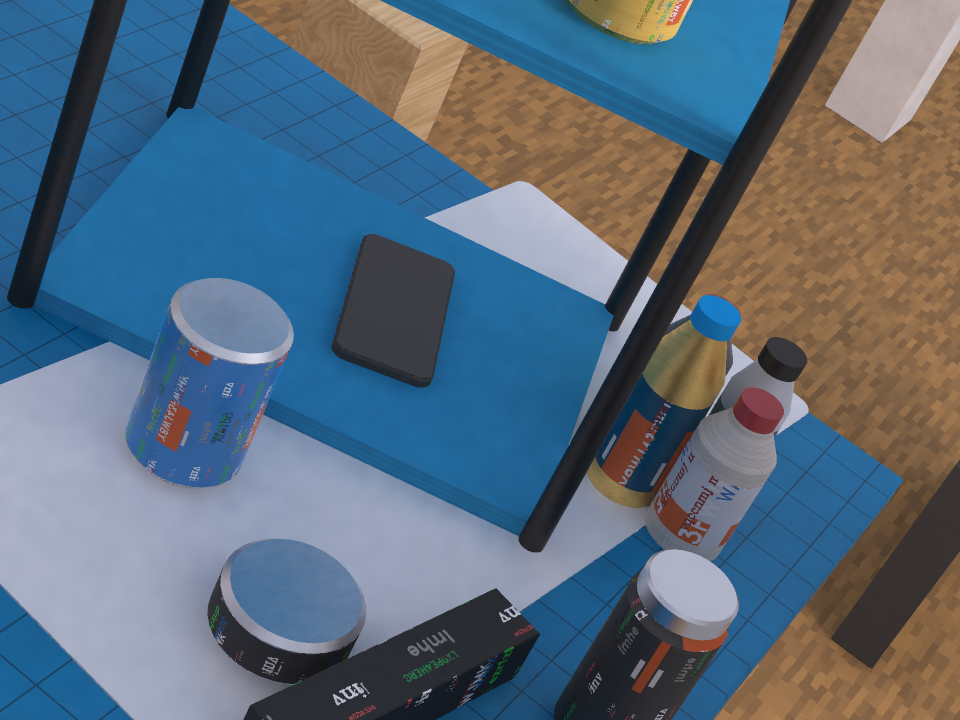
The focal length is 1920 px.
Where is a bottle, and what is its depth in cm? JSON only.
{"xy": [666, 406], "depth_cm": 124.2}
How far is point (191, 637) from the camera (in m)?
1.061
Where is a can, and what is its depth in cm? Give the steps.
Position in the image: (285, 610)
Opposite edges: (218, 578), (353, 645)
Apparent span = √((353 - 218)² + (645 - 578)²) = 151 px
Actual span ≈ 8.3 cm
Distance = focal length × actual span / apparent span = 1920 × 8.3 / 151 = 105.5 cm
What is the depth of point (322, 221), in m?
1.389
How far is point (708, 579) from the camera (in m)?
1.056
